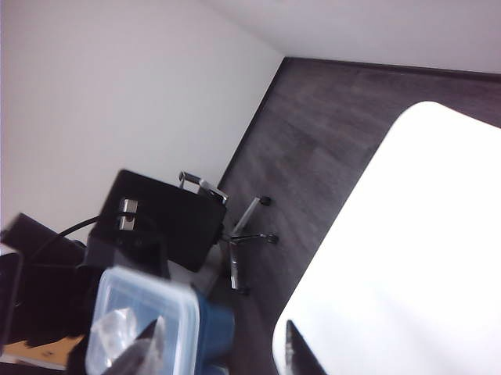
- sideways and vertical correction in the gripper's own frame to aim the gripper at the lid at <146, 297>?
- left 5.0 cm, down 6.7 cm
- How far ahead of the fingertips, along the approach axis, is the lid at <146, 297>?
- roughly 6.7 cm
